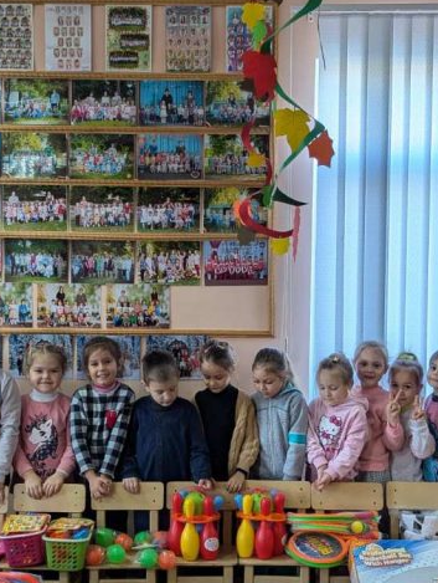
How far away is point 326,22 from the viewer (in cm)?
372

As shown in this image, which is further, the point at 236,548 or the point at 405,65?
the point at 405,65

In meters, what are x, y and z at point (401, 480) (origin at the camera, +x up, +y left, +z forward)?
(-0.80, -0.77, 3.26)

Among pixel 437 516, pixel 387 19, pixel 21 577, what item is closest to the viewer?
pixel 21 577

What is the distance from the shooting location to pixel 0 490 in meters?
3.11

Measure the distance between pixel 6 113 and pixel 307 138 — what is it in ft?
7.10

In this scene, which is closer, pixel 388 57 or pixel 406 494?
pixel 406 494

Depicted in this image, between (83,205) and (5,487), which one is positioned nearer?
(5,487)

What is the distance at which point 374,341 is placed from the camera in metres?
3.60

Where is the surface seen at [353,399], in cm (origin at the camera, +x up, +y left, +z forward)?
(-47, -58, 337)

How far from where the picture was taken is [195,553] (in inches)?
117

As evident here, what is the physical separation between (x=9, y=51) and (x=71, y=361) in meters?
1.51

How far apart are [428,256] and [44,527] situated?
2138 millimetres

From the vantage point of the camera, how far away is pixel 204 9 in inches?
147

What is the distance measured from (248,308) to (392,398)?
835 mm

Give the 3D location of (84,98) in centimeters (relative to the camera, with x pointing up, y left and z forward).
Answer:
(92, 64, 373)

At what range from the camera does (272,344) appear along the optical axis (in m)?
3.77

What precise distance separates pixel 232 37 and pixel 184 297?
4.11 ft

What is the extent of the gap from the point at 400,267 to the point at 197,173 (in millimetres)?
1070

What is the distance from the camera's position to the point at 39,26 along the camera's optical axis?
3729 millimetres

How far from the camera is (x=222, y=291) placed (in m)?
3.77

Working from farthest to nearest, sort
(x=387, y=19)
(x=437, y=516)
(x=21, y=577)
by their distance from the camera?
(x=387, y=19) → (x=437, y=516) → (x=21, y=577)

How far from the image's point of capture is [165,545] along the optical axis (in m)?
3.04
